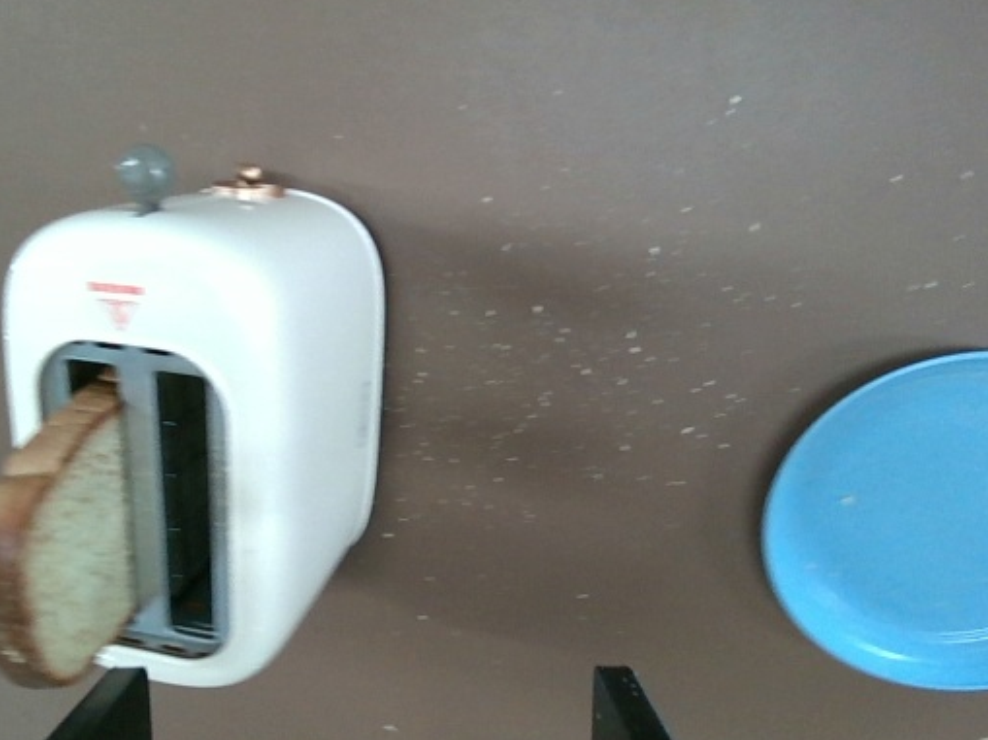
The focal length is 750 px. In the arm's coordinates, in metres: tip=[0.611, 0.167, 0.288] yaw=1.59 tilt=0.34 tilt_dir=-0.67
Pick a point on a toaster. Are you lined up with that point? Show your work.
Toaster: pixel (228, 302)
Where the gripper would land: (514, 335)
Offset right in the picture ≈ -0.093 m
Offset up in the picture ≈ 0.053 m
Picture right, in the arm's axes = (cos(yaw), sin(yaw)) = (cos(1.59), sin(1.59)) = (-0.019, 1.000)
Picture up, in the arm's axes = (-sin(yaw), cos(yaw)) = (-1.000, -0.019)
Move = offset right · picture right + offset up · picture up = -0.093 · (-0.019, 1.000) + 0.053 · (-1.000, -0.019) = (-0.051, -0.094) m
New position = tip + move = (0.611, 0.167) + (-0.051, -0.094) = (0.560, 0.073) m
Length of the move = √((-0.051)² + (-0.094)²) = 0.107 m
Lined up (within 0.02 m)? 0.107 ≥ 0.02, so no
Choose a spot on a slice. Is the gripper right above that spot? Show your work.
Slice: pixel (51, 570)
Where the gripper would land: (514, 335)
Offset right in the picture ≈ -0.149 m
Offset up in the picture ≈ -0.038 m
Picture right, in the arm's axes = (cos(yaw), sin(yaw)) = (cos(1.59), sin(1.59)) = (-0.019, 1.000)
Picture up, in the arm's axes = (-sin(yaw), cos(yaw)) = (-1.000, -0.019)
Move = offset right · picture right + offset up · picture up = -0.149 · (-0.019, 1.000) + (-0.038) · (-1.000, -0.019) = (0.041, -0.148) m
New position = tip + move = (0.611, 0.167) + (0.041, -0.148) = (0.652, 0.019) m
Length of the move = √(0.041² + (-0.148)²) = 0.154 m
Lined up (within 0.02 m)? 0.154 ≥ 0.02, so no
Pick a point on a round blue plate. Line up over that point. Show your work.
Round blue plate: pixel (901, 511)
Where the gripper would land: (514, 335)
Offset right in the picture ≈ 0.218 m
Offset up in the picture ≈ -0.090 m
Picture right, in the arm's axes = (cos(yaw), sin(yaw)) = (cos(1.59), sin(1.59)) = (-0.019, 1.000)
Picture up, in the arm's axes = (-sin(yaw), cos(yaw)) = (-1.000, -0.019)
Move = offset right · picture right + offset up · picture up = 0.218 · (-0.019, 1.000) + (-0.090) · (-1.000, -0.019) = (0.086, 0.220) m
New position = tip + move = (0.611, 0.167) + (0.086, 0.220) = (0.697, 0.387) m
Length of the move = √(0.086² + 0.220²) = 0.236 m
Lined up before moving (within 0.02 m)? 0.236 ≥ 0.02, so no
